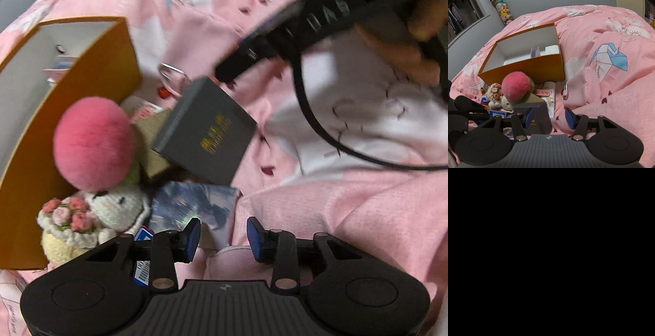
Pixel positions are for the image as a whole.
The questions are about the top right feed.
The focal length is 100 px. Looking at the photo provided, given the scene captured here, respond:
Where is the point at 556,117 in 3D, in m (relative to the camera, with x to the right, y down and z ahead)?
(0.015, 0.065, 0.203)

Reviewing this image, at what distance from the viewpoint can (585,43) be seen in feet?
0.856

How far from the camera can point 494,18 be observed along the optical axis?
1489 mm

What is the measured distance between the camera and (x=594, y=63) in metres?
0.222

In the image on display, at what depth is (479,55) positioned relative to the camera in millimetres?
551

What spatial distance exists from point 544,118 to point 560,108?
89 millimetres

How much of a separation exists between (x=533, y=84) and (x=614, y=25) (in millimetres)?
420

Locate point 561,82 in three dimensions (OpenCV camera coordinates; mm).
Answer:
(42, -17, 323)

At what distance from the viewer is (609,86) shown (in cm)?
16.9

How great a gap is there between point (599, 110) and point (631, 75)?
0.094 metres

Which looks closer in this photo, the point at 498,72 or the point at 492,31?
the point at 498,72

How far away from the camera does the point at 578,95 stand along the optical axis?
205mm

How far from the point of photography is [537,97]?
0.853 feet

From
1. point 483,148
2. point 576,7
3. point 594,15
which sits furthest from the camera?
point 576,7

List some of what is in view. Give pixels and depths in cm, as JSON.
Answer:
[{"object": "small pink tag", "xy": [543, 93], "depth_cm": 30.1}, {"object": "long cream packet", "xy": [551, 95], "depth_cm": 29.5}]

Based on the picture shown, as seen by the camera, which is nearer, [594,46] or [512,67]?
[594,46]

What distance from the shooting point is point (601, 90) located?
0.187m

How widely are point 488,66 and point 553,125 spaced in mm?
345
